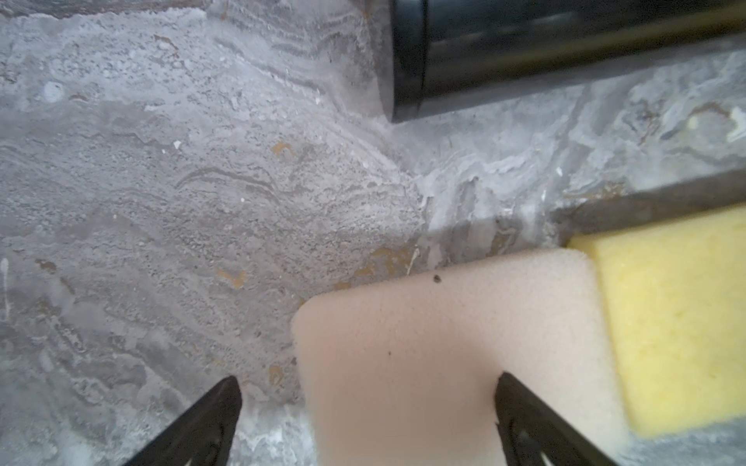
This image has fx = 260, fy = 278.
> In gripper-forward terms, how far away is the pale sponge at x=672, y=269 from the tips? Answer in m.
about 0.015 m
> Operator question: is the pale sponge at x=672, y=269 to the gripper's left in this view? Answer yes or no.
no
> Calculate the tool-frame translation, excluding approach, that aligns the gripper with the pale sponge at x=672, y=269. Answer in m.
right: 0.108 m, up: 0.037 m
